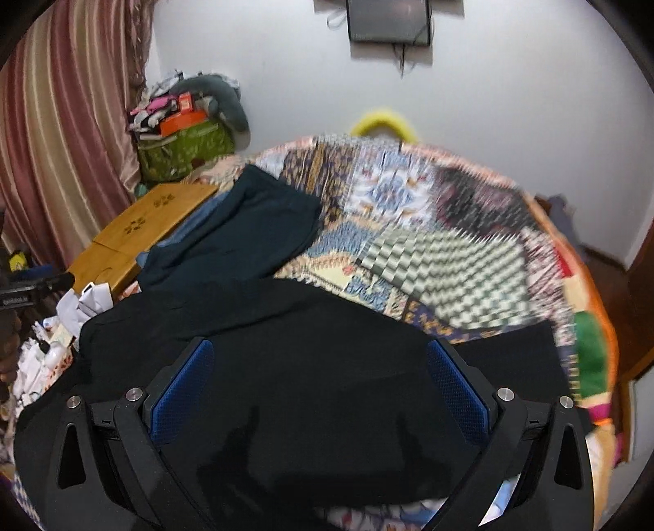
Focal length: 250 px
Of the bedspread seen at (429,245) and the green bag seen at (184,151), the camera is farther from the green bag.
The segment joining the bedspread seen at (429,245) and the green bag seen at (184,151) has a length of 1407 mm.
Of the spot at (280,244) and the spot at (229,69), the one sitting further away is the spot at (229,69).
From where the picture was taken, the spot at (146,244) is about 523 mm away.
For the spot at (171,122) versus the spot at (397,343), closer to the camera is the spot at (397,343).
